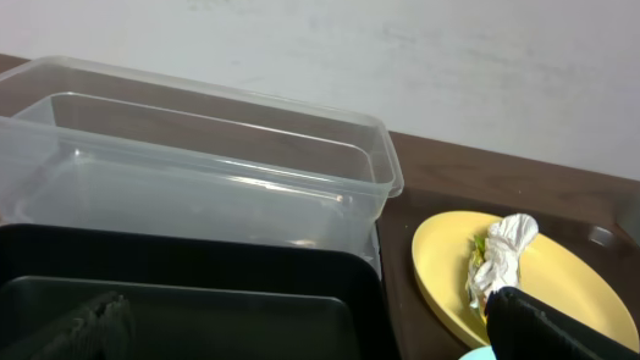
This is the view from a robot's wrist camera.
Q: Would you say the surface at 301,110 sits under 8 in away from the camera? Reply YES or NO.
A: NO
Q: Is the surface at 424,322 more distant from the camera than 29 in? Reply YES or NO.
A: NO
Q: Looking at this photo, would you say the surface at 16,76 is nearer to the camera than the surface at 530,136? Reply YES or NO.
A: YES
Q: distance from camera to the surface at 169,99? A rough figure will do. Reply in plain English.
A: Roughly 15 in.
